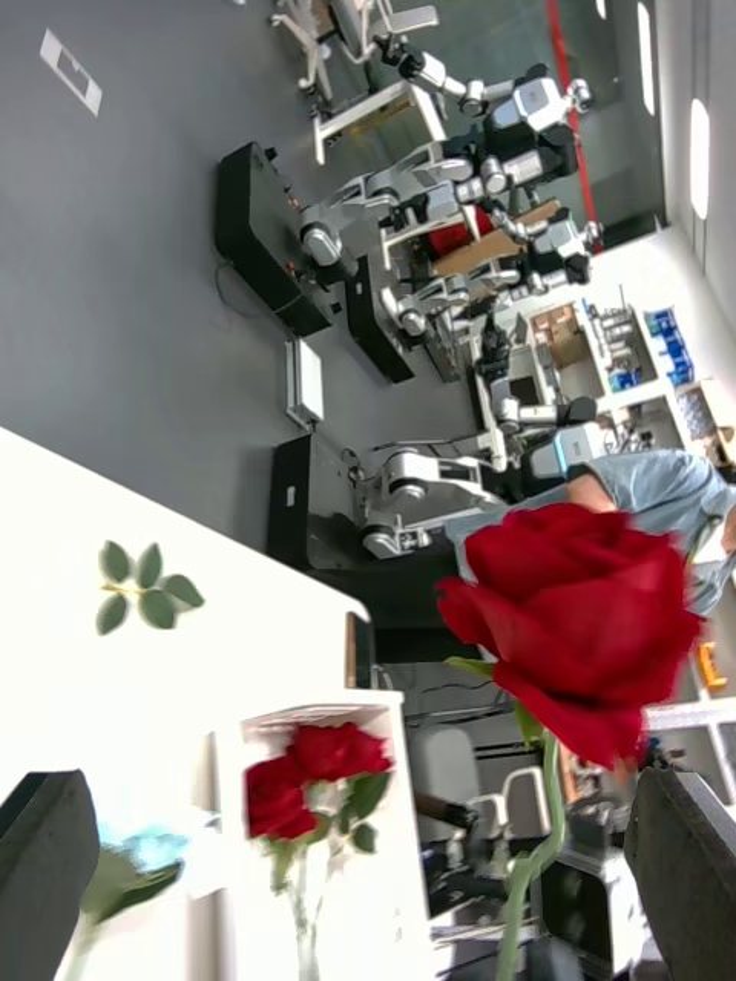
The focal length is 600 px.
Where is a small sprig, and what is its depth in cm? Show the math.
Pixel: (160, 601)
Edges: (149, 623), (153, 544)
Span in pixels = √((153 - 149)² + (623 - 544)²) = 79 px
Actual span ≈ 8.4 cm
Distance from the camera = focal length · actual span / span in pixels = 600 · 8.4 / 79 = 63.8 cm
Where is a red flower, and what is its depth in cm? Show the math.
Pixel: (275, 799)
Edges: (261, 764), (285, 838)
Span in pixels = √((285 - 261)² + (838 - 764)²) = 78 px
Actual span ≈ 7.7 cm
Distance from the camera = focal length · actual span / span in pixels = 600 · 7.7 / 78 = 59.2 cm
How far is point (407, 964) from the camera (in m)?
0.710
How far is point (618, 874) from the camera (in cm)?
26.9
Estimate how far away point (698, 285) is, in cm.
564.3
